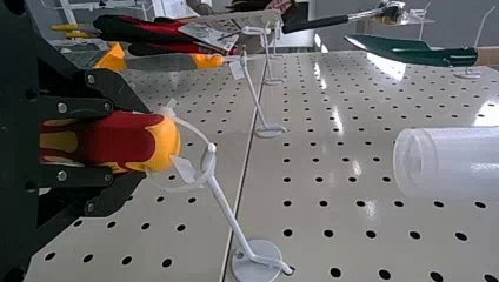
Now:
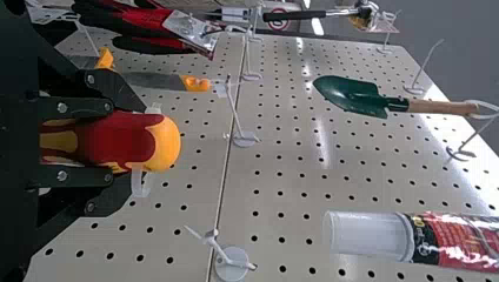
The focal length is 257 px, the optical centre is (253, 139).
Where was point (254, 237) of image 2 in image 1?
[288, 232]
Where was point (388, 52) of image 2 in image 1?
hidden
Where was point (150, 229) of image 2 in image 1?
[145, 226]
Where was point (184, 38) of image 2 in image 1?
[200, 40]
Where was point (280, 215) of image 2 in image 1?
[323, 204]
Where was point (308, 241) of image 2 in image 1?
[370, 234]
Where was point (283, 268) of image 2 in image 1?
[335, 271]
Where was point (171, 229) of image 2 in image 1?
[174, 225]
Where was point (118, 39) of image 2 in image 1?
[134, 45]
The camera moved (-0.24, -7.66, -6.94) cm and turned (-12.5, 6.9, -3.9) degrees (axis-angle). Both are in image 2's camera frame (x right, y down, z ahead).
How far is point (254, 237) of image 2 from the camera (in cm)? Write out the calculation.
In image 1: (288, 232)
Lens distortion: small
Without the rotation = (288, 232) rotated by (12.5, -6.9, 3.9) degrees = (252, 173)
Disparity in y = 173 - 237 = -64 px
Pixels from centre = 173 - 139 = 34 px
Depth = (focal length · move down - pixels from centre · move ahead) / disparity = (257 · (-7.66) - 34 · (-6.94)) / (-64) = (-1968.62 - (-235.96)) / (-64) = -1732.66 / (-64) = 27.1 cm
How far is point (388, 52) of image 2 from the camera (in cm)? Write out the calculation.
In image 1: hidden, so can't triangulate
Depth ≈ 60.7 cm
